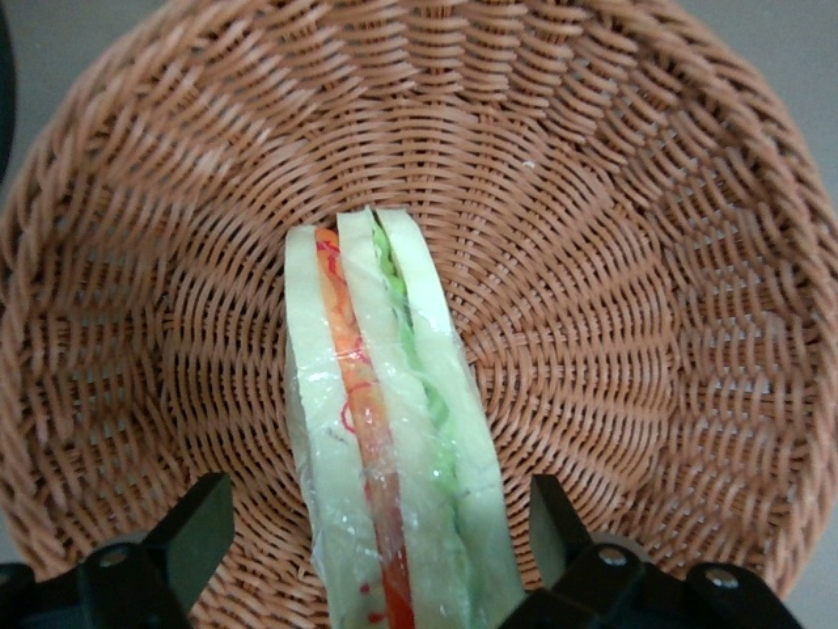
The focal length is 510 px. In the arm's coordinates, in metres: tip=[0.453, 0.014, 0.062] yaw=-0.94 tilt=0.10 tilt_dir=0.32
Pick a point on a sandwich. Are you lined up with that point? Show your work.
Sandwich: at (385, 447)
Going straight down, the gripper lands at: (384, 484)
Gap right in the image ≈ 0.002 m
Gap up in the image ≈ 0.022 m
Image right, in the arm's axes = (cos(yaw), sin(yaw)) = (cos(-0.94), sin(-0.94)) = (0.590, -0.808)
Image up, in the arm's axes = (-sin(yaw), cos(yaw)) = (0.808, 0.590)
Move = gap right * image right + gap up * image up = 0.002 * (0.590, -0.808) + 0.022 * (0.808, 0.590) = (0.019, 0.011) m
Goal = tip + move = (0.453, 0.014) + (0.019, 0.011) = (0.472, 0.025) m
Distance to move = sqrt(0.019^2 + 0.011^2) = 0.022 m
Lined up (within 0.02 m)? 0.022 >= 0.02, so no
